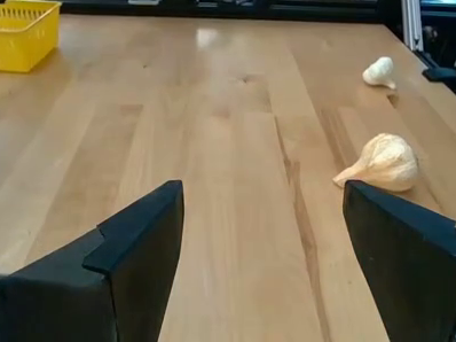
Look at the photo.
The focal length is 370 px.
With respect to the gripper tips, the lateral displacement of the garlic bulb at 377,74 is 168 mm right.
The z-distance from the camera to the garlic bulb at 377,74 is 453 mm.
